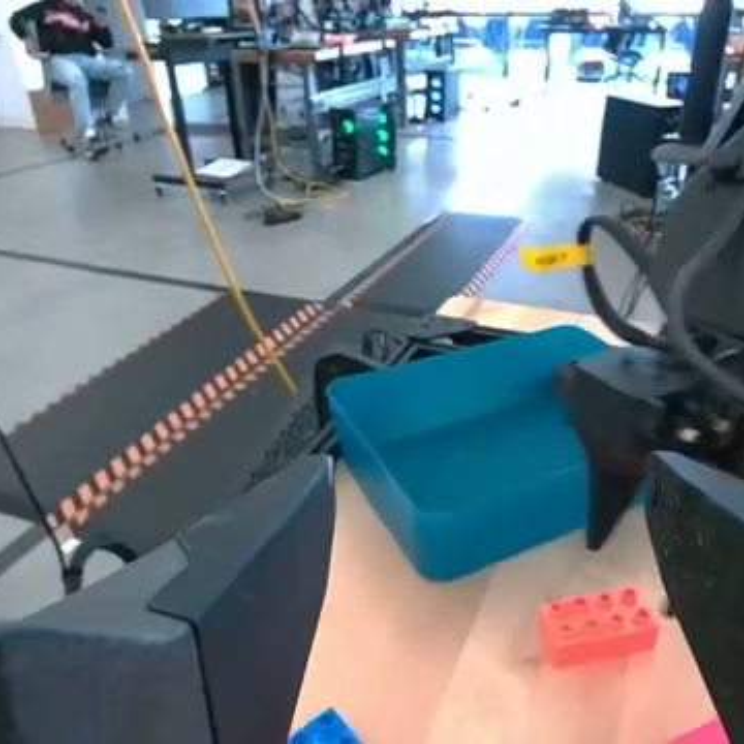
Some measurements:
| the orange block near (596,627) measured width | 4 cm |
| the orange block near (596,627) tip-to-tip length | 7 cm |
